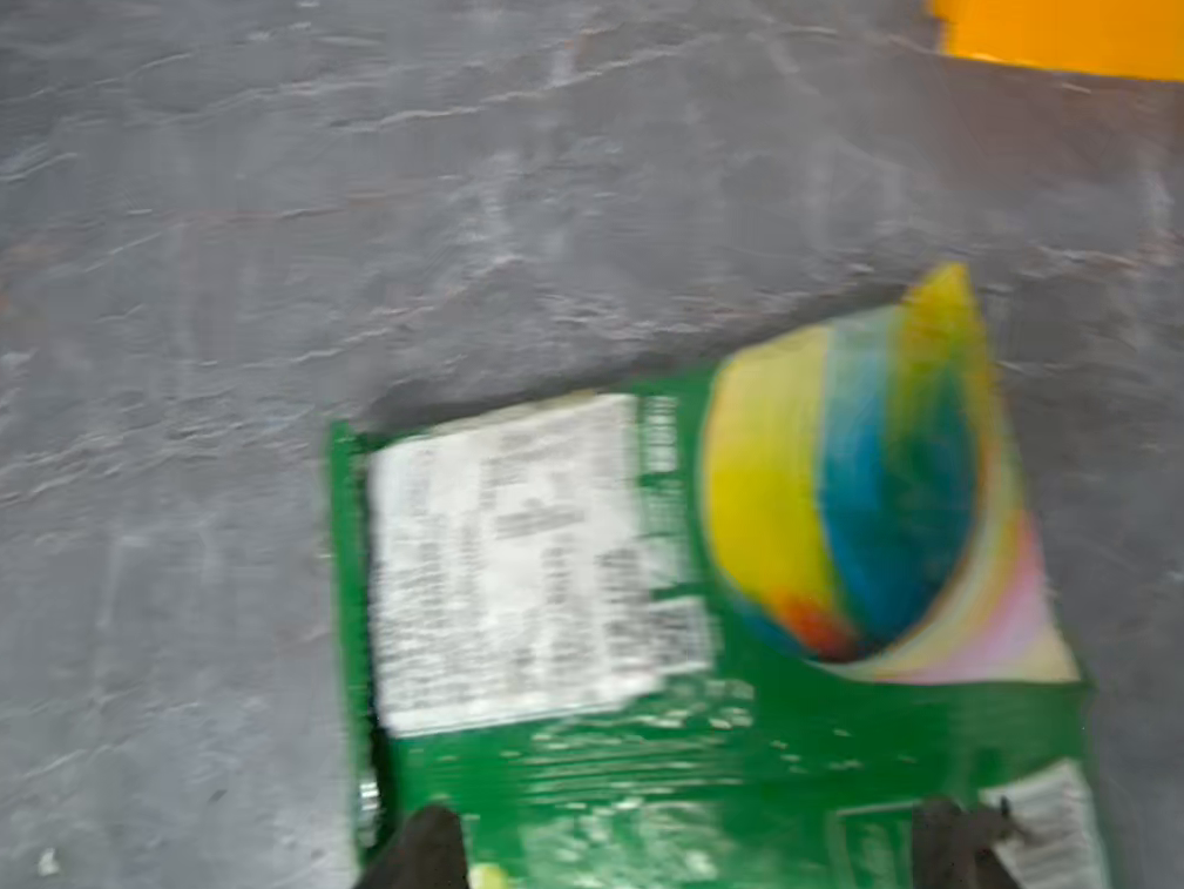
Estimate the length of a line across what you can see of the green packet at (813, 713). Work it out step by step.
Actual size: about 13.8 cm
Opposite edges: (356, 833), (1067, 648)
Size in pixels = sqrt((1067 - 356)^2 + (833 - 648)^2) = 735 px
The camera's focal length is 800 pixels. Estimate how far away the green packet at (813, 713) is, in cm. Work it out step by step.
Distance from the camera = focal length * actual size / size in pixels = 800 * 13.8 / 735 = 15.0 cm
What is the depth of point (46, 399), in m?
0.214
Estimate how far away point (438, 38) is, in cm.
20.3
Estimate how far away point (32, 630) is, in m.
0.205
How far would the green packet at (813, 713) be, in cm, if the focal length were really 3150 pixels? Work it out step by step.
Distance from the camera = focal length * actual size / size in pixels = 3150 * 13.8 / 735 = 59.1 cm
